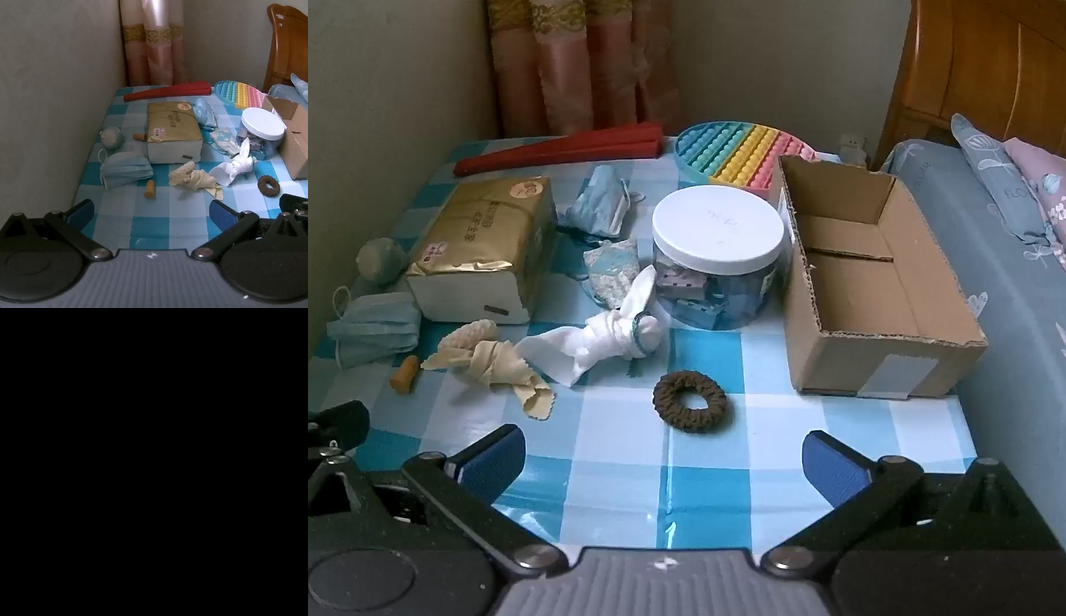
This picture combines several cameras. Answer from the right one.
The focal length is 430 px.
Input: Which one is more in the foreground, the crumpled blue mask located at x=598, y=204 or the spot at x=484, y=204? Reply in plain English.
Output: That would be the spot at x=484, y=204.
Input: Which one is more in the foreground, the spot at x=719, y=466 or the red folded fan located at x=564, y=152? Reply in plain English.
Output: That would be the spot at x=719, y=466.
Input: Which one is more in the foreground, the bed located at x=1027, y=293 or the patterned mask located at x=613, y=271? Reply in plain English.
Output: That would be the patterned mask.
